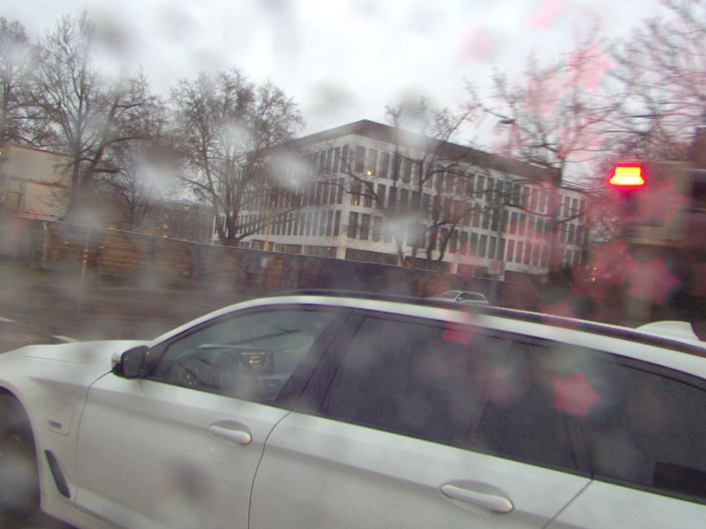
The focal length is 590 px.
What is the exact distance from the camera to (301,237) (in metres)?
79.0

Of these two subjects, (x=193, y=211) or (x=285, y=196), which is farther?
(x=193, y=211)

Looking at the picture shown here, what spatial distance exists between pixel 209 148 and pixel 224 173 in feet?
14.3

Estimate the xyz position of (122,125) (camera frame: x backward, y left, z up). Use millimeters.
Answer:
(-23802, 9591, 5545)

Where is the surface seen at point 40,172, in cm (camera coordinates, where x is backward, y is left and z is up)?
(-5059, 2803, 798)

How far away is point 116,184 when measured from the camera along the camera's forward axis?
26258mm

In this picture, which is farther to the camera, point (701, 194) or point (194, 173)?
point (194, 173)

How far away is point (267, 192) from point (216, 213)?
29.6 metres

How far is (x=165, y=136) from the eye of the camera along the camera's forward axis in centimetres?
2693

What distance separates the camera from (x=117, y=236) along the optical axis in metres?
25.8

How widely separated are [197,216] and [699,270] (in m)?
55.4

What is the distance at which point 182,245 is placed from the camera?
27.7m

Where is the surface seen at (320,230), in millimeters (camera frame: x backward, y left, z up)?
(-75110, 4360, 4196)

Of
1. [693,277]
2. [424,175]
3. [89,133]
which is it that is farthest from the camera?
[424,175]

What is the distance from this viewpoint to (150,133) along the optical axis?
26.1 m

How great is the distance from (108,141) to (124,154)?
3.29 metres

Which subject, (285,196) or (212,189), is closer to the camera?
(285,196)

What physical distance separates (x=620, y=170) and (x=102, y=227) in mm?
23590

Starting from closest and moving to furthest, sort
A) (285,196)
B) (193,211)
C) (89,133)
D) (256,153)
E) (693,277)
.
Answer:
(693,277) → (89,133) → (285,196) → (256,153) → (193,211)

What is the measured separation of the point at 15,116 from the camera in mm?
56221

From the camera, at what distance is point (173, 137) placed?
27.0 meters

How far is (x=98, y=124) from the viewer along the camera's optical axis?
2381 centimetres

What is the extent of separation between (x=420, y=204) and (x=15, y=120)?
42.9 metres
